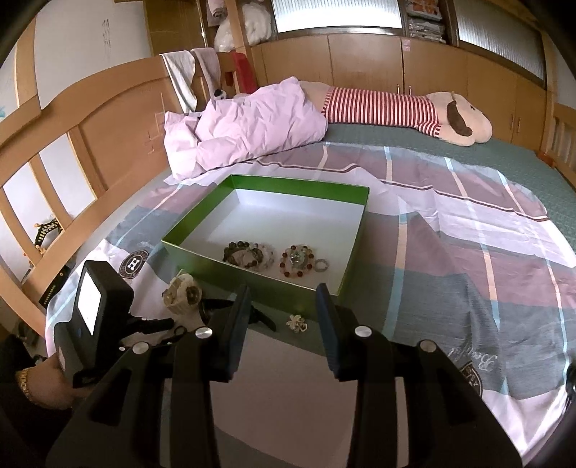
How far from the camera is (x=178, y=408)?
41 millimetres

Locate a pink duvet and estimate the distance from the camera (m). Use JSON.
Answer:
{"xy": [248, 122], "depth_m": 0.620}

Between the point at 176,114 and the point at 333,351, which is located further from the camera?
the point at 176,114

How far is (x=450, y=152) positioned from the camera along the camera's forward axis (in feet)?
1.887

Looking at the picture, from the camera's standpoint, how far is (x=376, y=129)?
784mm

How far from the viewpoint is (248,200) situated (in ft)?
1.500

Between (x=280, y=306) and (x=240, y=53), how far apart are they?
1281mm

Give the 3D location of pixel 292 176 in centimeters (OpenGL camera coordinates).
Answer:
(1.8, 14.7, -54.8)

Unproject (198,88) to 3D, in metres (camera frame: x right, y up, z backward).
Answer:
(-0.365, 0.616, -0.734)

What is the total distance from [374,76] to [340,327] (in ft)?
4.054

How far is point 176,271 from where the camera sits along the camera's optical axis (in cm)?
34.9

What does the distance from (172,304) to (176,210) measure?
0.301 meters

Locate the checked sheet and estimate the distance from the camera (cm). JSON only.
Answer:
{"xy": [468, 259], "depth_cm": 26.7}

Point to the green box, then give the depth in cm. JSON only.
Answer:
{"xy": [251, 187], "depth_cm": 43.4}

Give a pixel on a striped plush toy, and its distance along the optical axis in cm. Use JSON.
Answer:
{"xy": [396, 107], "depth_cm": 75.5}

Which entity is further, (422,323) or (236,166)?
(236,166)

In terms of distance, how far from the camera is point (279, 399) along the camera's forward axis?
0.187m

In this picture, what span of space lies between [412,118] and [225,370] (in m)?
1.028

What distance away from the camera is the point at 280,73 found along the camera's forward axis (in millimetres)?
1015

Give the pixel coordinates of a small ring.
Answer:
(321, 265)

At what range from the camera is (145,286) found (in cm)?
32.3

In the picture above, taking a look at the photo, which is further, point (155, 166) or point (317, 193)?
point (155, 166)
